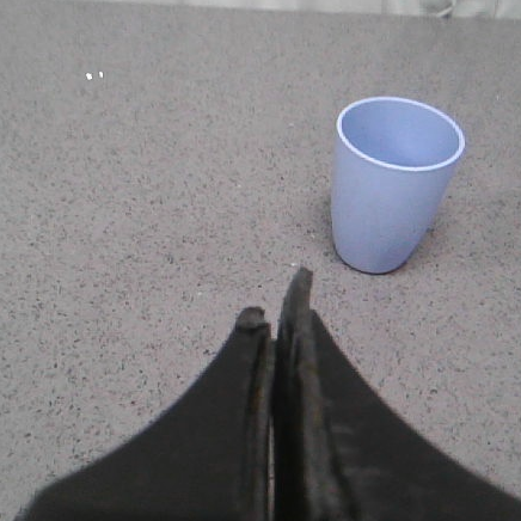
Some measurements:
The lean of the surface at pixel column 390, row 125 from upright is 10 deg.
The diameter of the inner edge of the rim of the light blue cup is 0.073 m.
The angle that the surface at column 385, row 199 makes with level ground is 84 deg.
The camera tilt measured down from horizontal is 47 deg.
